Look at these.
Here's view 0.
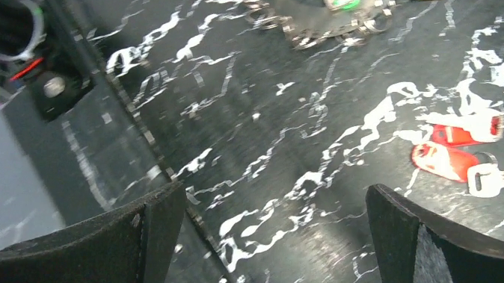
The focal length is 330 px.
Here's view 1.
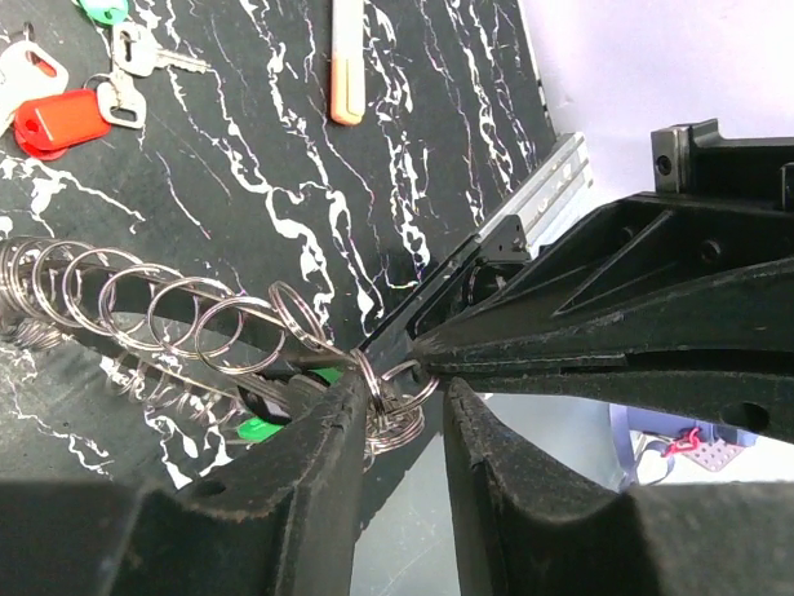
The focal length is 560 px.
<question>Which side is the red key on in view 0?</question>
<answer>Right.</answer>
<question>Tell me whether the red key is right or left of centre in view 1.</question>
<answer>Left.</answer>
